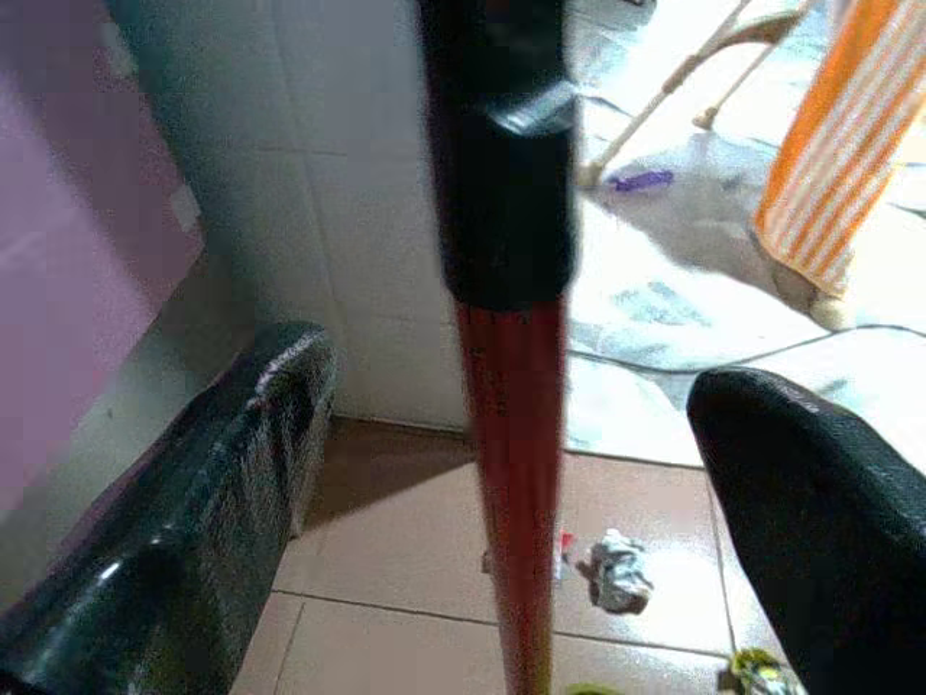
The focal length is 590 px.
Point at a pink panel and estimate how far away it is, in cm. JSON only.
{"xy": [73, 290], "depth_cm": 43.8}
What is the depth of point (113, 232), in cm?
47.7
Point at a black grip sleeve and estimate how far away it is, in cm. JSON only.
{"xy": [507, 290], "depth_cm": 8.1}
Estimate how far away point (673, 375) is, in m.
1.074
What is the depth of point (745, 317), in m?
1.176
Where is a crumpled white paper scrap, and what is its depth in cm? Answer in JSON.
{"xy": [621, 569], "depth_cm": 80.8}
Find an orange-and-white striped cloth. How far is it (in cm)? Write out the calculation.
Position in the image: (854, 145)
Opposite edges: (797, 112), (895, 157)
Size in the image = √((895 - 797)² + (157 - 112)²) = 108 px
True size ≈ 18.1 cm
Depth = focal length · true size / size in the image = 590 · 18.1 / 108 = 98.9 cm
